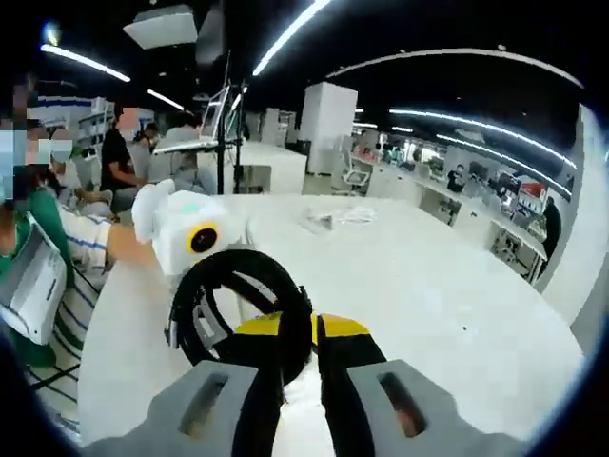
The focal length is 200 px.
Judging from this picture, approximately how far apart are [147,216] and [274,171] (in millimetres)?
2006

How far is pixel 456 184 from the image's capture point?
7.026 ft

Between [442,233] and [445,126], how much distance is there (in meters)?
5.140

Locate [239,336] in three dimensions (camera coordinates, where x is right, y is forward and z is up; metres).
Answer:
(-0.030, 0.080, -0.051)

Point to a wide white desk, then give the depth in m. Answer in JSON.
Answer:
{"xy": [428, 286], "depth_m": 0.353}

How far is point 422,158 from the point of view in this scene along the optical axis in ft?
13.990

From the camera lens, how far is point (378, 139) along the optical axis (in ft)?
14.708

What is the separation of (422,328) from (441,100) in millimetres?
4595

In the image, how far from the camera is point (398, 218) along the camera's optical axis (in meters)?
0.705

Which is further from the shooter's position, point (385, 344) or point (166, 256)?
point (385, 344)

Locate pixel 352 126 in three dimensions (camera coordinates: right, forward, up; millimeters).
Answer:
(1161, 4169, 2354)

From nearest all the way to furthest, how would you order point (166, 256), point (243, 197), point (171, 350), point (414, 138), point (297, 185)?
point (166, 256)
point (171, 350)
point (243, 197)
point (297, 185)
point (414, 138)

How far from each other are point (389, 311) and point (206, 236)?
0.963ft

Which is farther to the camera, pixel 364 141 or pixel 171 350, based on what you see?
pixel 364 141

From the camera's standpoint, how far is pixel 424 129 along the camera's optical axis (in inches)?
161.94

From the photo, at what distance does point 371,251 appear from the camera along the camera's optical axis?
0.457 meters

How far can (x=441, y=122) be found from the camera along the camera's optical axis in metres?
3.755

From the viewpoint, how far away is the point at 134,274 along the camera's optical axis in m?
0.256
